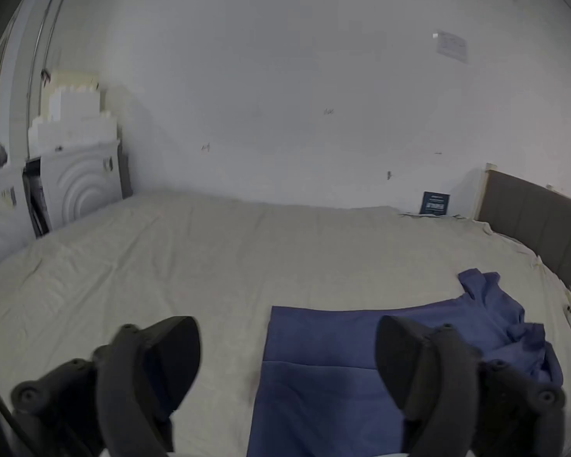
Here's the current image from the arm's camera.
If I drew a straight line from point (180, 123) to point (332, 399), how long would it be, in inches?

approx 52.8 inches

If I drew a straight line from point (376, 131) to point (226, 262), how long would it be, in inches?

approx 35.9 inches

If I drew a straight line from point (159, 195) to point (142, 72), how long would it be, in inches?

approx 32.5 inches

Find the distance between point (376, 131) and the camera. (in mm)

About 947 millimeters.

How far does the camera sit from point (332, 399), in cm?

25.0 centimeters, roughly.

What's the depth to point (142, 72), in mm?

It's roughly 948 millimeters from the lens.

